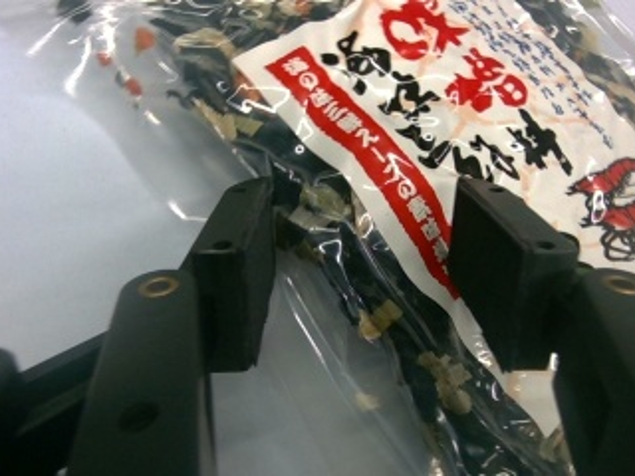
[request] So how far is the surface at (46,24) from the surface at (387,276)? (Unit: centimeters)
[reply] 11.3 centimetres.
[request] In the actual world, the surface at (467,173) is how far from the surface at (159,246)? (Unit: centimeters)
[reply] 7.9 centimetres.
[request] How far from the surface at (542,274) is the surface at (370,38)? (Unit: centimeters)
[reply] 7.4 centimetres.
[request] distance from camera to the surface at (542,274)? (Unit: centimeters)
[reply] 7.2 centimetres.
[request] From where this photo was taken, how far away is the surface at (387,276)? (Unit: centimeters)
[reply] 9.2 centimetres.
